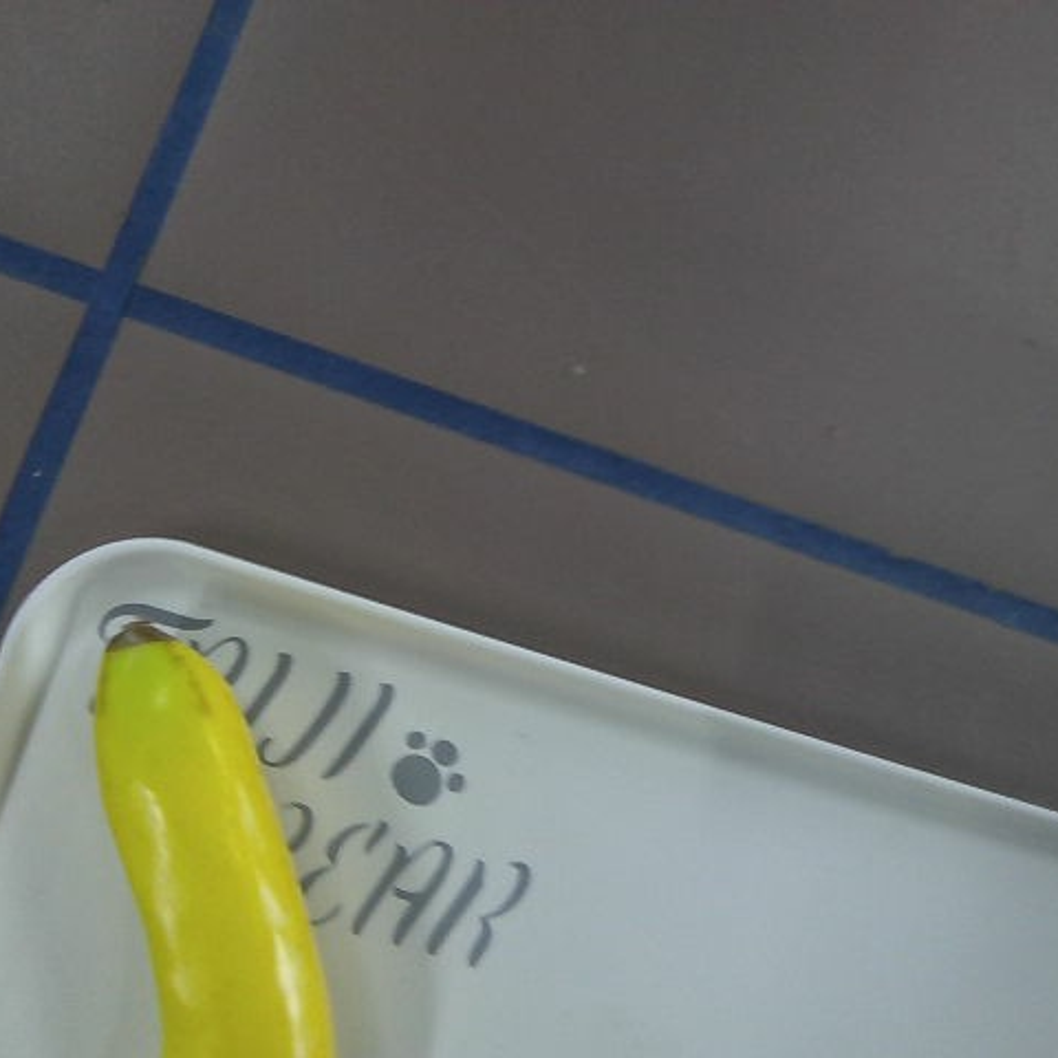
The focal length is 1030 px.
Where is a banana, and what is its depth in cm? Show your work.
Location: (190, 810)
Edge pixels: (124, 865), (278, 829)
Apparent size = sqrt((278 - 124)^2 + (865 - 829)^2) = 158 px
Physical size: about 3.5 cm
Distance = focal length * physical size / apparent size = 1030 * 3.5 / 158 = 22.8 cm
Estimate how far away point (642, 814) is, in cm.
28.3
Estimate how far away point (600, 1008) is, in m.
0.276
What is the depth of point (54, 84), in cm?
28.2
